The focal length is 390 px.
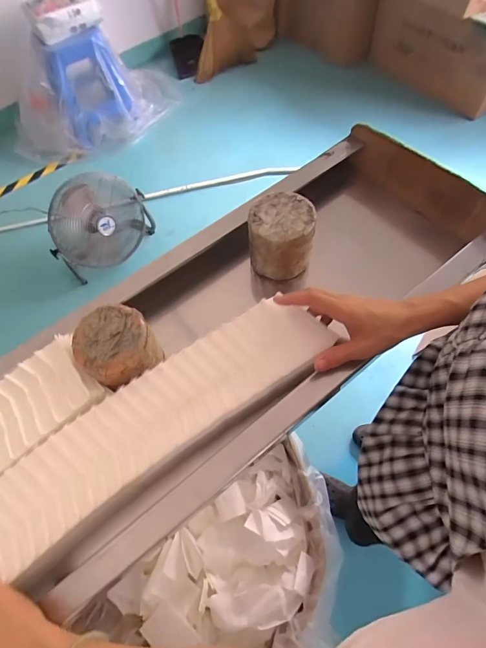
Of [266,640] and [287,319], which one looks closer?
[287,319]

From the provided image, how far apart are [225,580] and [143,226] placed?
172.1 centimetres

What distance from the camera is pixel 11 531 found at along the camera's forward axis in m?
0.396

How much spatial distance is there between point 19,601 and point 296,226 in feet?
1.669

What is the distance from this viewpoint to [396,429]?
474 mm

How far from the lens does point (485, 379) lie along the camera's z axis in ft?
0.945

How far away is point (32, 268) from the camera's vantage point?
81.64 inches

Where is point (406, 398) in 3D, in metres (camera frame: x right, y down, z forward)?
(0.206, 0.093, 0.488)

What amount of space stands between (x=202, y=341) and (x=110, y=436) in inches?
5.93

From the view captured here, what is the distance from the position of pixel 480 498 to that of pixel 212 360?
0.973 ft

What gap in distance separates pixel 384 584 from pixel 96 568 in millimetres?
979

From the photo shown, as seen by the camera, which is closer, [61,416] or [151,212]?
[61,416]

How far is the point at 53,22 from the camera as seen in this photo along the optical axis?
6.672 feet

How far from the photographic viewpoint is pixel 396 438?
0.481 m

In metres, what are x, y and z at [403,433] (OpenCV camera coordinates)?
(0.194, 0.132, 0.468)

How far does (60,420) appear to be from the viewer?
1.468 ft

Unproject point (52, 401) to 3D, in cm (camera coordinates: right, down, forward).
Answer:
(-22.7, 9.2, 46.0)

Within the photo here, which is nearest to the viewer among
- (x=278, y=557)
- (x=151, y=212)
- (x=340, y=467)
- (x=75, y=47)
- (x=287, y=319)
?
(x=287, y=319)

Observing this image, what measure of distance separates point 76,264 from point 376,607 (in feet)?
5.401

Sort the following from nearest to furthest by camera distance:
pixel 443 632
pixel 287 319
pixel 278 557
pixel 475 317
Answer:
pixel 443 632 → pixel 475 317 → pixel 287 319 → pixel 278 557

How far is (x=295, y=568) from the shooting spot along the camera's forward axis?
0.786m

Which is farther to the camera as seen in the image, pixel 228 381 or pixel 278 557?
pixel 278 557

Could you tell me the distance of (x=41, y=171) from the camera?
2331 millimetres
